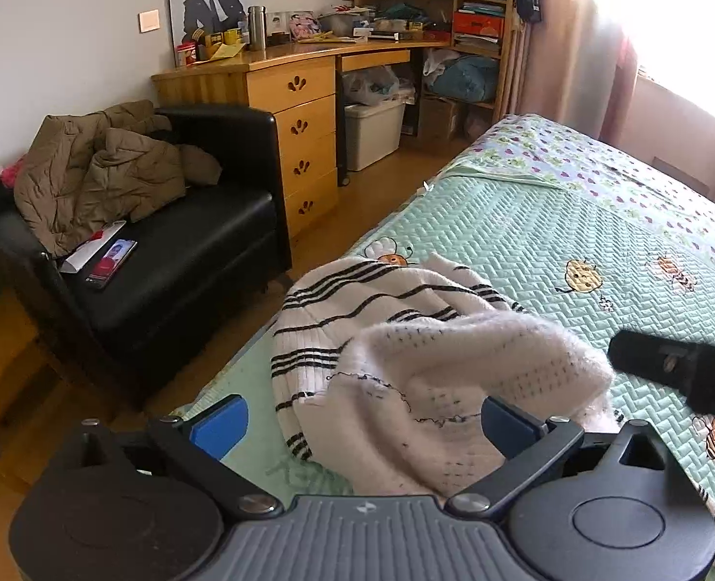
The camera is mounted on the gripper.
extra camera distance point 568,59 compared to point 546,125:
0.32 m
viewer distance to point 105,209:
0.79 m
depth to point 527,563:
0.04 m
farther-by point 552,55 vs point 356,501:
1.62 m
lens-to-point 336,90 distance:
1.34 m
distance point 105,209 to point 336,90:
1.01 m
